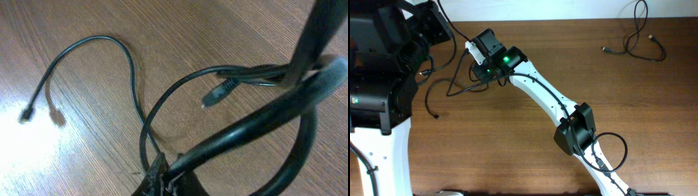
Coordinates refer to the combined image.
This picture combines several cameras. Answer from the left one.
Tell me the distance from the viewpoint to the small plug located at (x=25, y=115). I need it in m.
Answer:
The depth is 0.274 meters.
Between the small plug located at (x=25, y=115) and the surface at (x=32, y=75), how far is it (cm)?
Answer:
The distance is about 6.5 centimeters.
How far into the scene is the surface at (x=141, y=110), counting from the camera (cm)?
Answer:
I'd say 25.0 centimeters.
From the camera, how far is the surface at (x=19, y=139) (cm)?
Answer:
About 26.7 centimeters.
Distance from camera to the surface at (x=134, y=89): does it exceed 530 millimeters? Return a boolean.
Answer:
False
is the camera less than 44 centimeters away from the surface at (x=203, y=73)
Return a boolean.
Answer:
True
